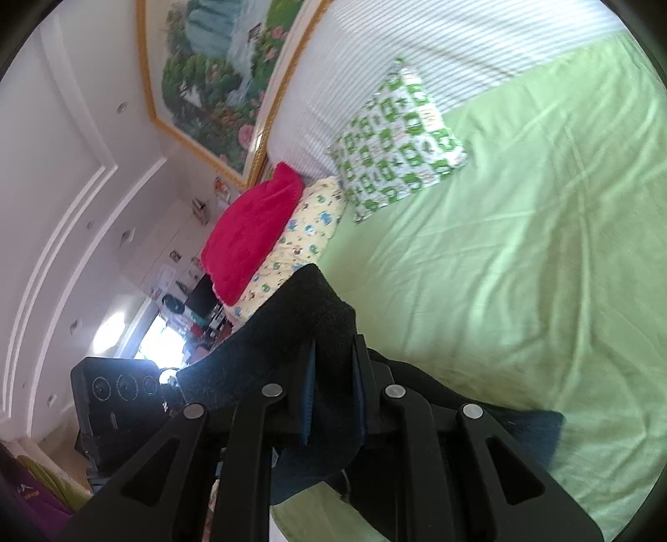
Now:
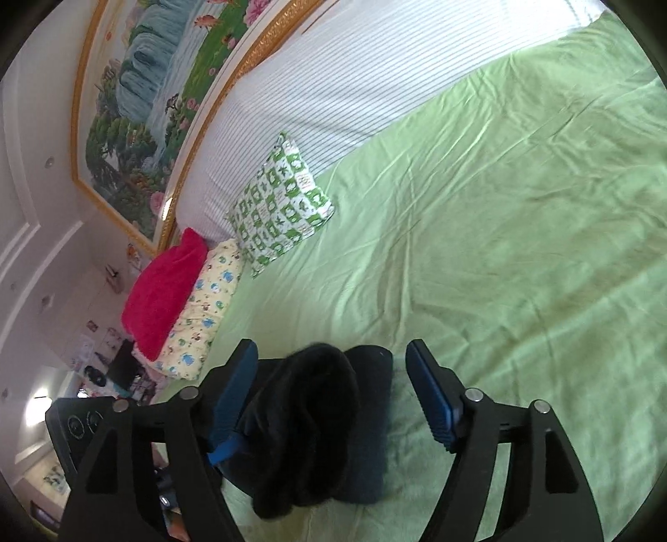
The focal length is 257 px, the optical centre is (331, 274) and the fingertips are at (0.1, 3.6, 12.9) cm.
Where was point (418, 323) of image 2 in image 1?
[599, 375]
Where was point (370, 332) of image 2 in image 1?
[524, 354]
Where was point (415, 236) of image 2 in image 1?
[595, 228]
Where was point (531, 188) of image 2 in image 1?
out of view
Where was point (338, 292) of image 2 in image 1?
[479, 275]
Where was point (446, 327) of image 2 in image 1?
[631, 399]
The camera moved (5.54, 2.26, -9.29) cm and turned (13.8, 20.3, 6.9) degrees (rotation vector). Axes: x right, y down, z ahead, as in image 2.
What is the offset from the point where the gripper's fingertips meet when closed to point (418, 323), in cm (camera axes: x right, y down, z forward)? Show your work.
Same point in image 1: (599, 375)
Lens distortion: too large to triangulate
Estimated depth: about 20.3 cm
Right of the camera: about 7.3 cm
Down from the camera: about 4.1 cm
From the fingertips = (right, down, depth) - fingertips = (7.3, 4.1, 20.3) - (0.1, 3.6, 12.9) = (7.2, 0.5, 7.4) cm
Between the fingers? no
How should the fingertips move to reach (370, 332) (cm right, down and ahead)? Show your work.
Same point in image 1: (524, 354)
Lens distortion: too large to triangulate
Estimated depth: about 26.3 cm
Right of the camera = (x - centre x) * depth / focal length = (370 - 331) * 26.3 / 257 = 4.0 cm
Down from the camera = (y - centre y) * depth / focal length = (332 - 274) * 26.3 / 257 = 5.9 cm
From the fingertips = (right, down, depth) - fingertips = (4.0, 5.9, 26.3) - (0.1, 3.6, 12.9) = (3.9, 2.3, 13.4) cm
Between the fingers? no
